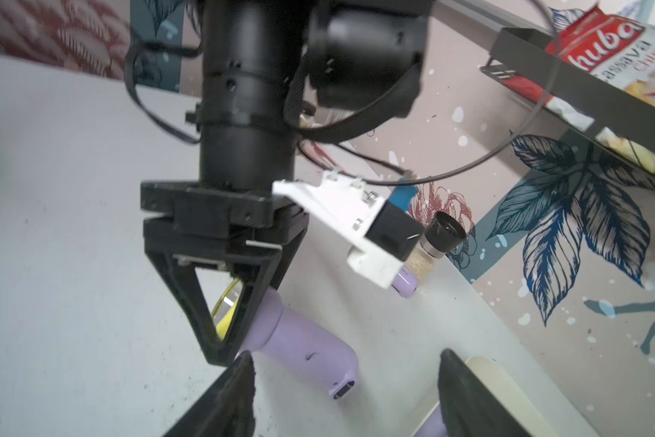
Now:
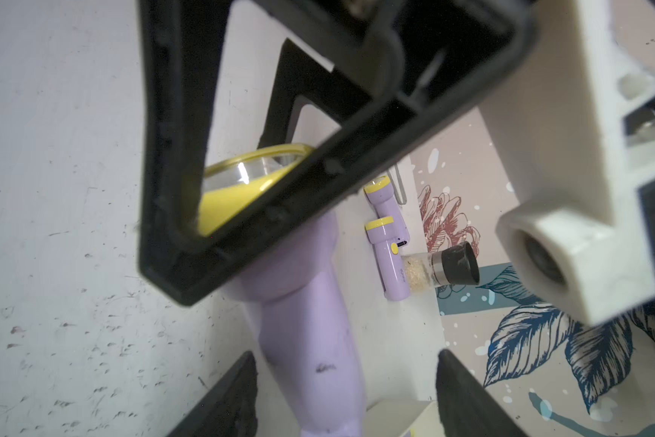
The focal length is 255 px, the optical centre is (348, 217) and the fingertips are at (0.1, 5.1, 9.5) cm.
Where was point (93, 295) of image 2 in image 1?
[159, 412]
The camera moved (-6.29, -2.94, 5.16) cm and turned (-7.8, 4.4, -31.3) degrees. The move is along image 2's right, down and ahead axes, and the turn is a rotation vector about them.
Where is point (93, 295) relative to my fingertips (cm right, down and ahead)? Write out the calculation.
Same point in image 1: (159, 412)
Lens distortion: small, but non-square pixels can throw off triangulation
Depth by eye: about 15.4 cm
Right of the camera: about -15.5 cm
Down from the camera: about 4.4 cm
From the fingertips = (right, down, depth) - fingertips = (-15.5, 4.4, 15.4) - (0.1, 5.1, 9.5) = (-15.6, -0.7, 5.9) cm
Would closing now pinch that exact spot? no
